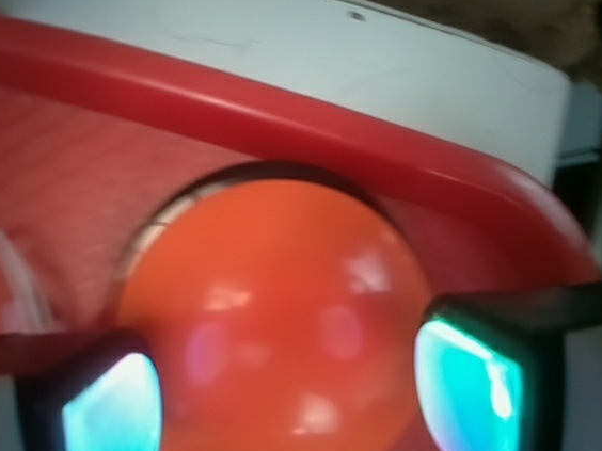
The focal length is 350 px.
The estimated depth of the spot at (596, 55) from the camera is five inches.
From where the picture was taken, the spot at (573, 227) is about four inches away.
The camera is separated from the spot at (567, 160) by five inches.
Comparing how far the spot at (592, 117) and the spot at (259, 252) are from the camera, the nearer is the spot at (259, 252).
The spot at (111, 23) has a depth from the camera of four inches.
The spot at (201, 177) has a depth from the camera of four inches.
